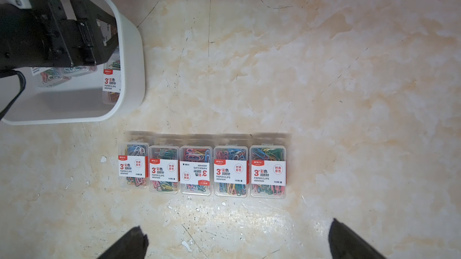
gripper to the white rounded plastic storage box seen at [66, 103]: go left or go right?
Looks like left.

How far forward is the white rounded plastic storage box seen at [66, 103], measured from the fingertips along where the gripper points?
Around 26.5 cm to go.

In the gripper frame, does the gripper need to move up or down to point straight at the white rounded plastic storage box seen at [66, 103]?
Move down.

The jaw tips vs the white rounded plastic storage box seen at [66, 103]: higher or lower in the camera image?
In the camera image, the jaw tips appear lower than the white rounded plastic storage box seen at [66, 103].

